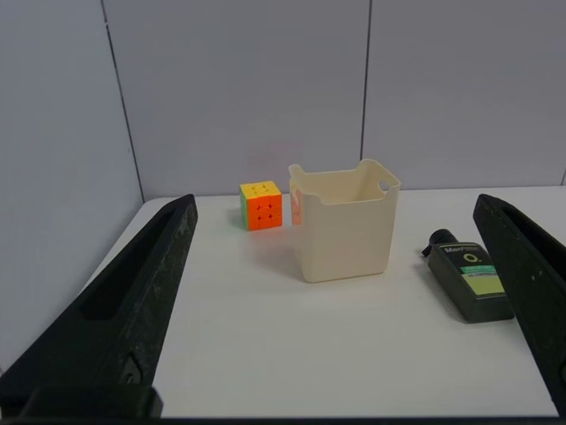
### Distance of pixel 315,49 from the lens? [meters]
0.600 meters

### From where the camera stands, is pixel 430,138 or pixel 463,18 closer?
pixel 463,18

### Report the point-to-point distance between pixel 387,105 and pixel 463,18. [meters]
0.172 meters

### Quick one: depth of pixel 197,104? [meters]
0.642 meters

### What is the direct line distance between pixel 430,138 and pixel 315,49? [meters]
0.256 meters

